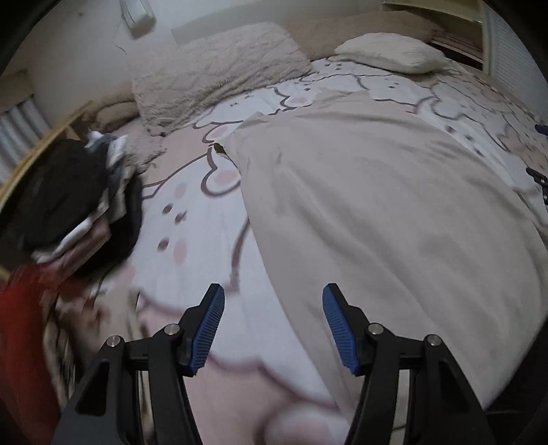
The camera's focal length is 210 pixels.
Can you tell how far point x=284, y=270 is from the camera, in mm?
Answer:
About 235 millimetres
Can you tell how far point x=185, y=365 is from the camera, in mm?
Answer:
About 60 millimetres
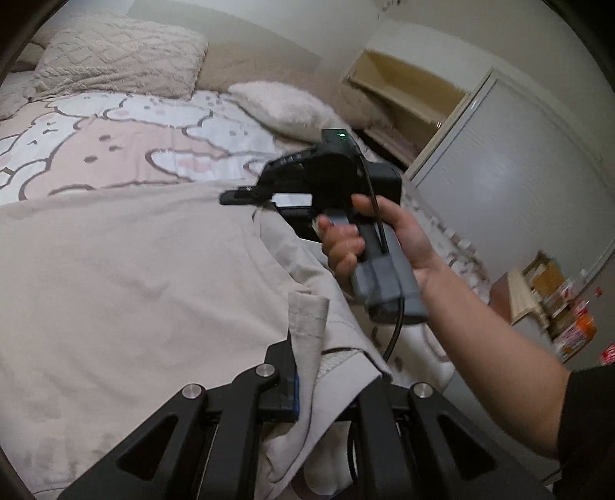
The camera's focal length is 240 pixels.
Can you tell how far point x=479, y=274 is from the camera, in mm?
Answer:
About 616 millimetres
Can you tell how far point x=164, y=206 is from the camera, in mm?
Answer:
About 224 millimetres
